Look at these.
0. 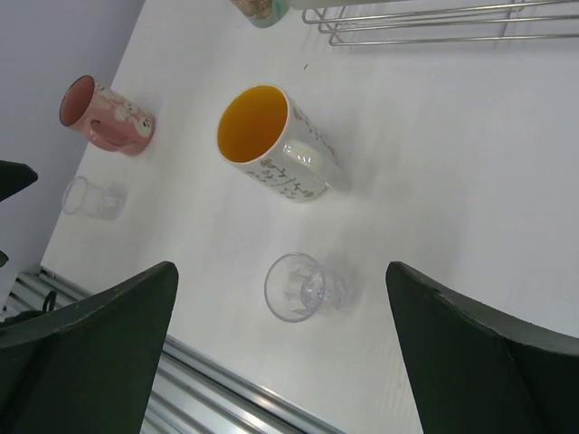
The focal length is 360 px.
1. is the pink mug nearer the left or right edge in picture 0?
Left
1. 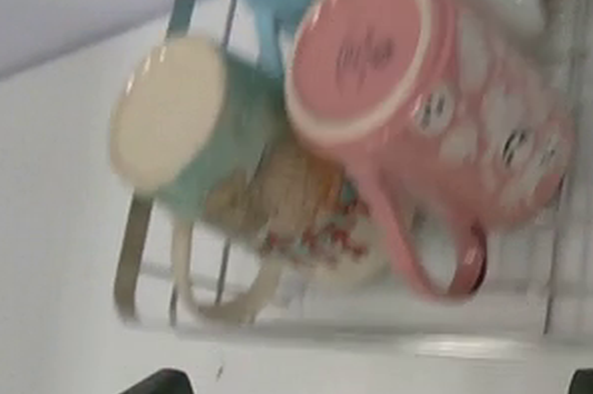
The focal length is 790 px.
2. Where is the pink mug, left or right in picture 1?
Right
